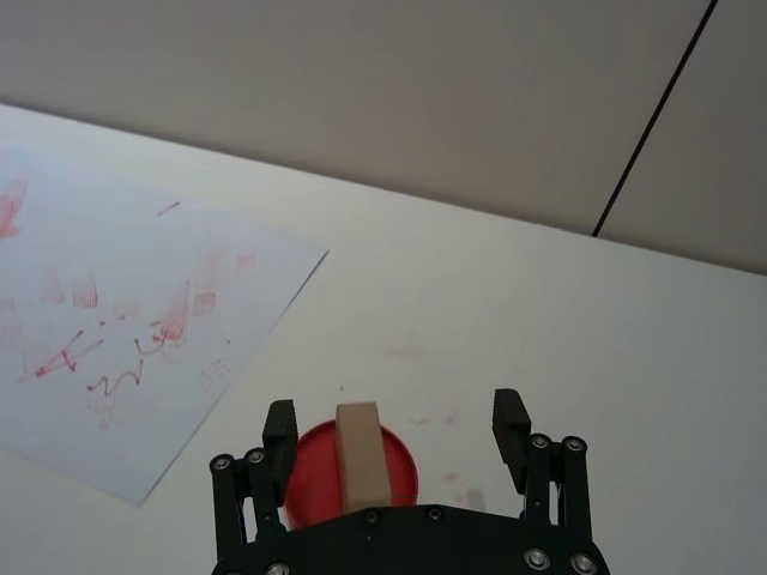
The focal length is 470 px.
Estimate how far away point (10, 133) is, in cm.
41.3
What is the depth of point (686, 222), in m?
0.431
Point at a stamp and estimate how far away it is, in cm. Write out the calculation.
Position in the image: (361, 452)
Edge pixels: (340, 459), (385, 454)
Size in pixels = √((385 − 340)² + (459 − 454)²) = 45 px
True size ≈ 1.8 cm
Distance from the camera = focal length × true size / size in pixels = 470 × 1.8 / 45 = 18.8 cm
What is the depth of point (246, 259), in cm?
32.9
